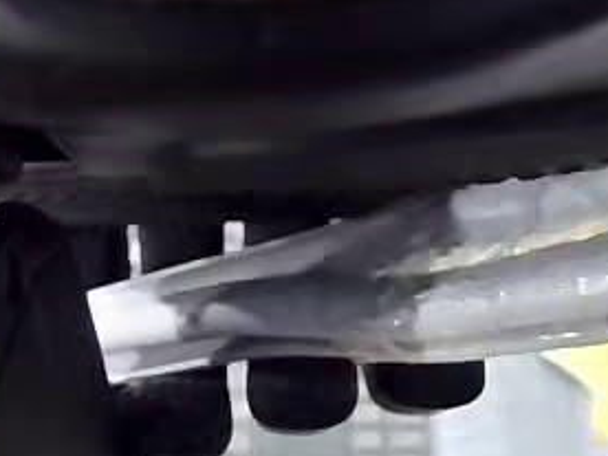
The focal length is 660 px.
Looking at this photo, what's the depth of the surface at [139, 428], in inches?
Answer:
4.0 in.
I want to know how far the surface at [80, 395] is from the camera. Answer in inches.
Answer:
3.2 in.
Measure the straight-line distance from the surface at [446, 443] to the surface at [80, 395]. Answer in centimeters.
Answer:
32.1 cm.
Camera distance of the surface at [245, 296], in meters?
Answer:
0.106 m.
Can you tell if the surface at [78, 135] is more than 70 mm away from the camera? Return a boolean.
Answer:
False
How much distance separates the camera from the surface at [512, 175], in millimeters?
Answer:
82 mm.
